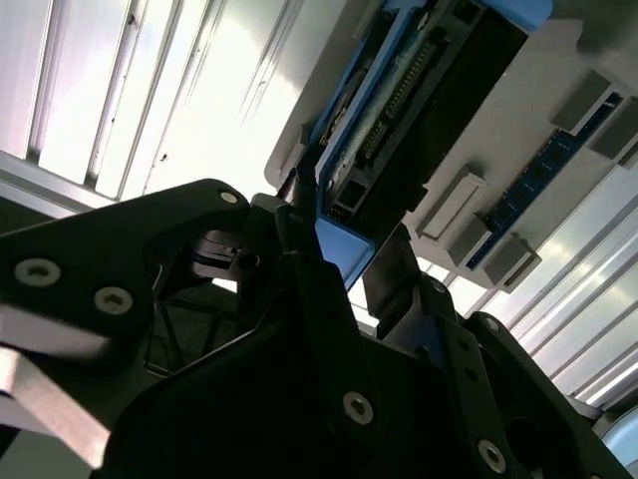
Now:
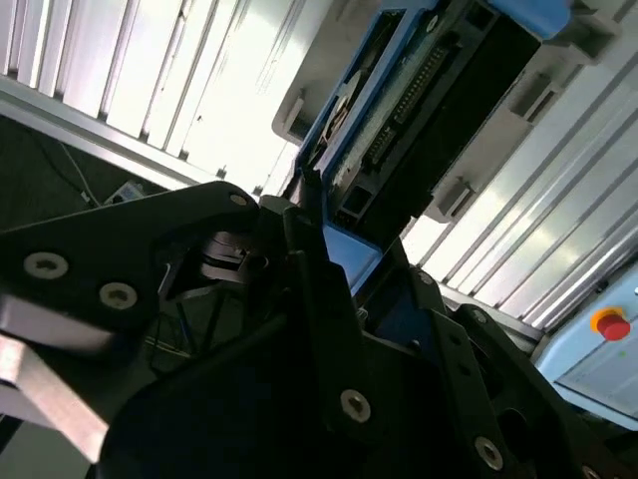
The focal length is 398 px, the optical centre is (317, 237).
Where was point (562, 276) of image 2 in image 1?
[632, 347]
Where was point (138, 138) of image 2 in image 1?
[82, 184]
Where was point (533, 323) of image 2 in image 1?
[588, 400]
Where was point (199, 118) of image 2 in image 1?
[164, 157]
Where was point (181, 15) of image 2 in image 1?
[133, 21]
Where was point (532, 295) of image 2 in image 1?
[591, 368]
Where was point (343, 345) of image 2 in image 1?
on the gripper
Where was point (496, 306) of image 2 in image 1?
hidden
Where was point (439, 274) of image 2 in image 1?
hidden
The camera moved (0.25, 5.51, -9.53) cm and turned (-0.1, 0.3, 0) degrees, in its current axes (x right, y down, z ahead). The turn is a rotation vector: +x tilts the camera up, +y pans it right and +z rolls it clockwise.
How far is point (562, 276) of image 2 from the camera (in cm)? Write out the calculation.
In image 1: (632, 347)
Lens distortion: small
Corrected for the turn = (632, 347) rotated by (0.1, -0.3, 0) degrees = (628, 346)
Disparity in y = 346 - 276 = 70 px
Pixels from centre = 346 - 237 = 109 px
Depth = (focal length * move down - pixels from centre * move ahead) / disparity = (398 * 5.51 - 109 * (-9.53)) / 70 = (2192.98 - (-1038.77)) / 70 = 3231.75 / 70 = 46.2 cm
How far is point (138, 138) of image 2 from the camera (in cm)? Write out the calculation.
In image 1: (82, 184)
Lens distortion: small
Corrected for the turn = (82, 184) rotated by (0.1, -0.3, 0) degrees = (79, 183)
Disparity in x = 79 - 138 = -59 px
Pixels from centre = 79 - 317 = -238 px
Depth = (focal length * move right - pixels from centre * move ahead) / disparity = (398 * 0.25 - (-238) * (-9.53)) / (-59) = (99.5 - 2268.14) / (-59) = -2168.64 / (-59) = 36.8 cm
